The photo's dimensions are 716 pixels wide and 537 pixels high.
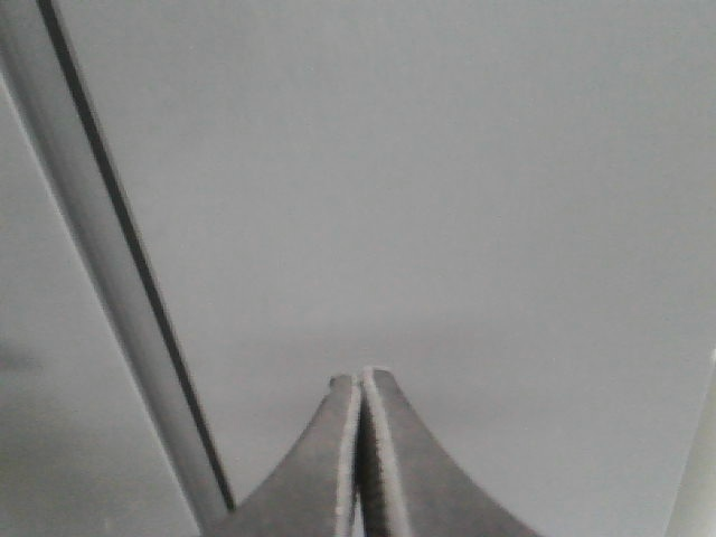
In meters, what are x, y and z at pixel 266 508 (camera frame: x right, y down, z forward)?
(-0.011, 0.030, 0.067)

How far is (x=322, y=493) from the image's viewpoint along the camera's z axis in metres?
0.070

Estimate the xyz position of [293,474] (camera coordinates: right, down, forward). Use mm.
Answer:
(-8, 30, 75)

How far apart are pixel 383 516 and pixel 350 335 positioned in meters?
0.326

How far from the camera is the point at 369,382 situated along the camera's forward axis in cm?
10.8

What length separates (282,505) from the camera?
2.66 inches

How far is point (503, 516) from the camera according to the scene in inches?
2.58

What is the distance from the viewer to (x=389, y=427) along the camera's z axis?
8.8 cm

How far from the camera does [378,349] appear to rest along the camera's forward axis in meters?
0.408

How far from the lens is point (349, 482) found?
0.248 feet

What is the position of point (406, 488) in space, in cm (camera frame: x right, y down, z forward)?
(0.7, 3.0, 7.1)

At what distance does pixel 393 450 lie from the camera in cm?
8.2

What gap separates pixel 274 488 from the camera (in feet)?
0.236
